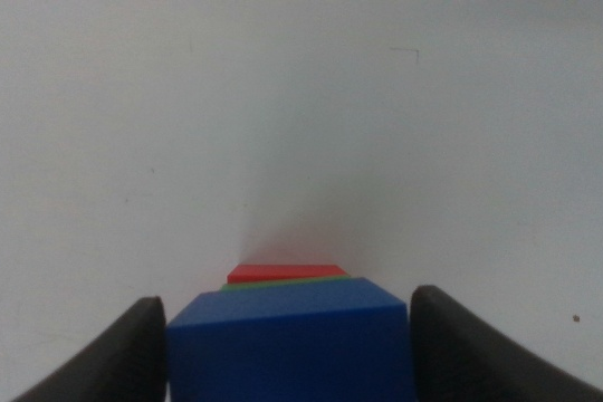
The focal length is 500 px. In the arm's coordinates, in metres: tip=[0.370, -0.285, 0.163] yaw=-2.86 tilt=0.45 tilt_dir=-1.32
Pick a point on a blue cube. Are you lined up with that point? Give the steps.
Blue cube: pixel (289, 352)
Where the gripper would land: (299, 325)
Gap right in the image ≈ -0.003 m
Gap up in the image ≈ -0.003 m
Image right, in the arm's axes = (cos(yaw), sin(yaw)) = (cos(-2.86), sin(-2.86)) = (-0.961, -0.278)
Image up, in the arm's axes = (-sin(yaw), cos(yaw)) = (0.278, -0.961)
Move = gap right * image right + gap up * image up = -0.003 * (-0.961, -0.278) + (-0.003) * (0.278, -0.961) = (0.002, 0.004) m
Target = tip + move = (0.370, -0.285) + (0.002, 0.004) = (0.372, -0.281) m
Distance to move = sqrt(0.002^2 + 0.004^2) = 0.004 m
Lined up (within 0.02 m)? 0.004 < 0.02, so yes
